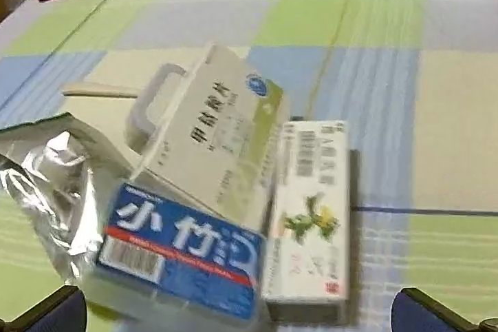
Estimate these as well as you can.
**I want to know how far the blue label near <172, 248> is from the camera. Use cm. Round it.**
Roughly 23 cm

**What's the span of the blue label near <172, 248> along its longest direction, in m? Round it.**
Roughly 0.07 m

